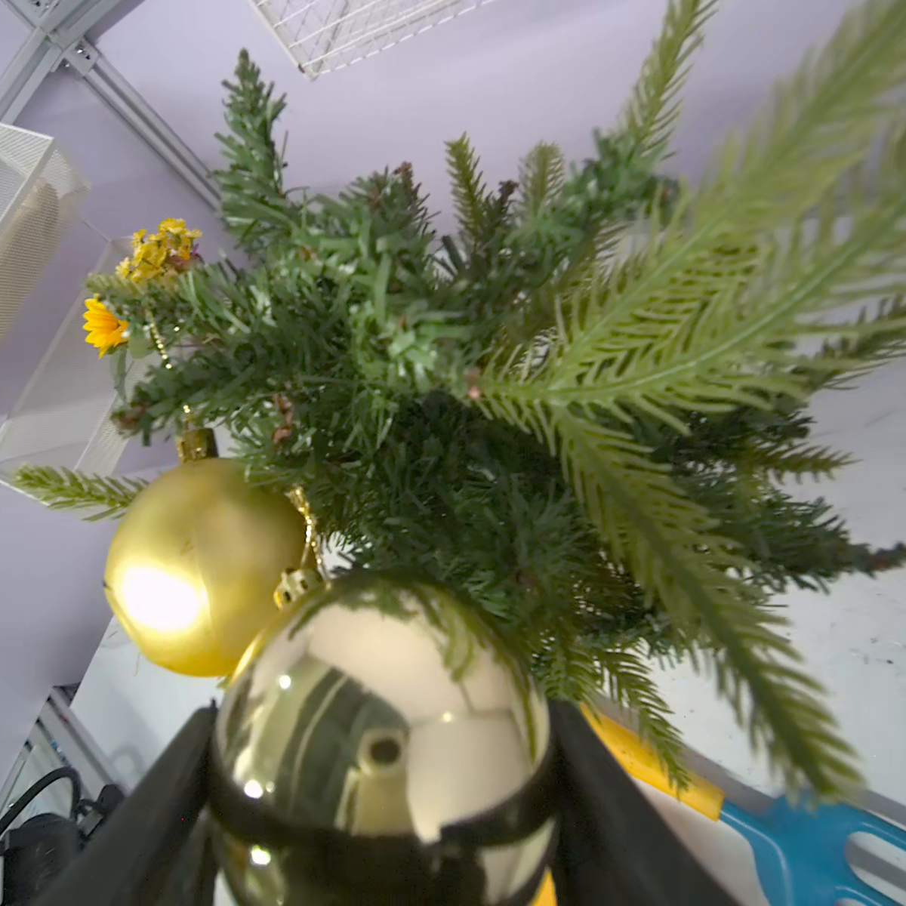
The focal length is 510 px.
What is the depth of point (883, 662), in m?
0.306
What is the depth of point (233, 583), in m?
0.131
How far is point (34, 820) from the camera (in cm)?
46.4
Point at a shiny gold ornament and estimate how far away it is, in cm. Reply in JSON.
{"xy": [379, 747], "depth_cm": 7.0}
